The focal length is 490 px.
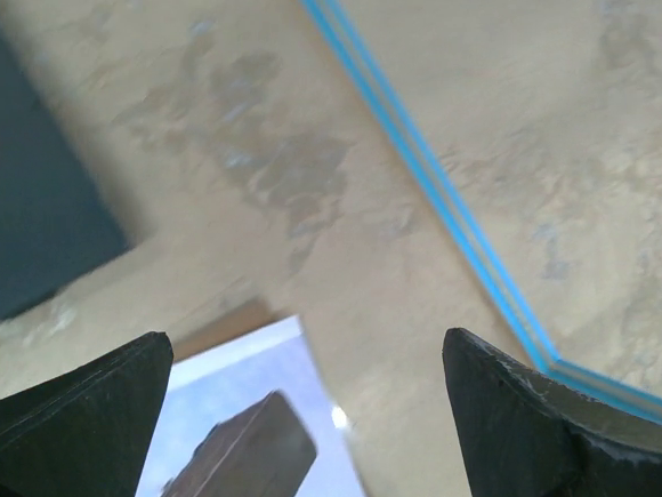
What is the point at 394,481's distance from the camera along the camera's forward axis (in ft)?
1.264

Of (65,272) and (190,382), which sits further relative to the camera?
(190,382)

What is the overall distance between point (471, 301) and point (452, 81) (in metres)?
0.193

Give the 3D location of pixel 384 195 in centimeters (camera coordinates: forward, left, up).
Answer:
(40.4, -4.4, 4.3)

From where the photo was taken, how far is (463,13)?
0.445 m

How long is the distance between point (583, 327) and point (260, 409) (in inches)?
12.25

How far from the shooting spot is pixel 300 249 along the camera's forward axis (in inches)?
14.88

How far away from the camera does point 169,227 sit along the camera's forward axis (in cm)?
34.8

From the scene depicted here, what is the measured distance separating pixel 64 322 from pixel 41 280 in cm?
5.2

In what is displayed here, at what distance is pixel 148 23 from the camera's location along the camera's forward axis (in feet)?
1.167

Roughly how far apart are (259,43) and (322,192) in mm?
124

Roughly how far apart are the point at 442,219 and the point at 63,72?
0.306m

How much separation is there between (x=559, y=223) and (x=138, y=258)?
37.0 cm

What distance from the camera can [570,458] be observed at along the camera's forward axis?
0.238 ft

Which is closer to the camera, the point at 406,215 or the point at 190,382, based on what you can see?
the point at 190,382

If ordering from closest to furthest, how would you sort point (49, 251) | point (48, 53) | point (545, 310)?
point (49, 251) < point (48, 53) < point (545, 310)

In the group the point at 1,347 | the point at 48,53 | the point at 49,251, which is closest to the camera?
the point at 49,251

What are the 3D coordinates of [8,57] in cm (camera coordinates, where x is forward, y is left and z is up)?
(28.6, 18.8, 11.1)

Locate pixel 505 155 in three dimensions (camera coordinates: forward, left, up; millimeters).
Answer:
(446, -158, 84)

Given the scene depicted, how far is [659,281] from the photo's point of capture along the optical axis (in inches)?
19.49

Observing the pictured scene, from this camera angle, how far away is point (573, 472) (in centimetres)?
7.2

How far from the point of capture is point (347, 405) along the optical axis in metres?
0.378

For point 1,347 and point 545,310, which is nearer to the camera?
point 1,347
